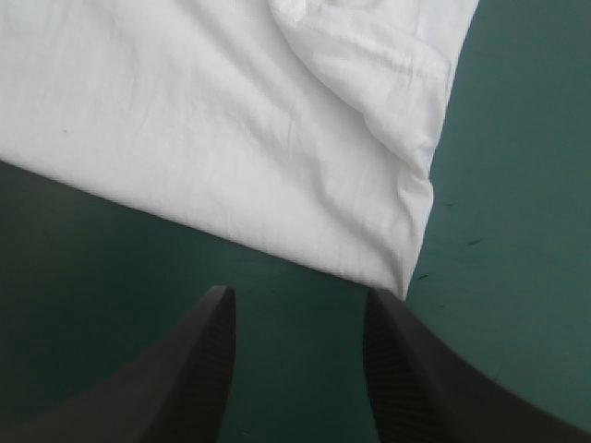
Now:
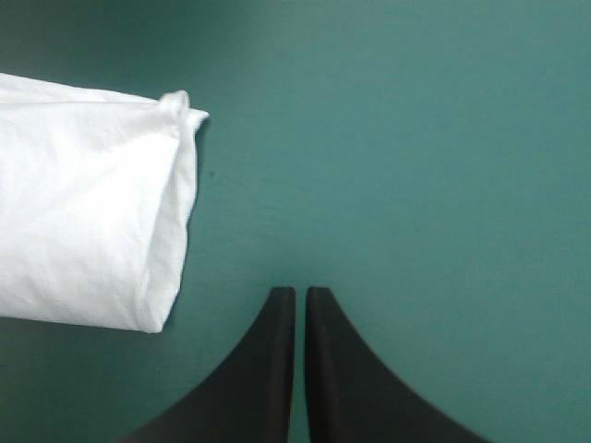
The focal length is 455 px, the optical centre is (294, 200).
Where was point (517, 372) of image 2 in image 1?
out of view
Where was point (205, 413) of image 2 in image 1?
on the gripper
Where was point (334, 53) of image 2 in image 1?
out of view
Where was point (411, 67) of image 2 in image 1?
out of view
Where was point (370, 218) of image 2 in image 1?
out of view
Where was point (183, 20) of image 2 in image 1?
out of view
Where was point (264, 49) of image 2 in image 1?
out of view
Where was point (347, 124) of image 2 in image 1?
out of view
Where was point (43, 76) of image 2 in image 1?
out of view
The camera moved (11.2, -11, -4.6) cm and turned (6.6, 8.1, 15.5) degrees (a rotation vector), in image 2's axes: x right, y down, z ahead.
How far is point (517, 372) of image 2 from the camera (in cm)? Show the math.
Match in image 1: out of view, so can't triangulate
Depth by eye ≈ 29.6 cm
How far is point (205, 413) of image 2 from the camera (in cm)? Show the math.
Match in image 1: it moves with the camera, so can't triangulate
Depth by eye ≈ 6.6 cm
